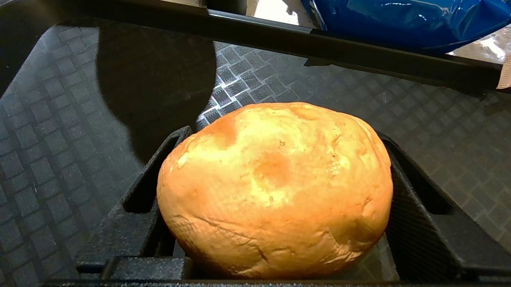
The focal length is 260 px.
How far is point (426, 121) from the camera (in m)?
0.155
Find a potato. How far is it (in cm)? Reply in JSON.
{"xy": [276, 187], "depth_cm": 6.3}
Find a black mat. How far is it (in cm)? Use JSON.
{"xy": [59, 139], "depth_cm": 13.1}
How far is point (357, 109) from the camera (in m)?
0.154
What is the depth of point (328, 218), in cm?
6.4
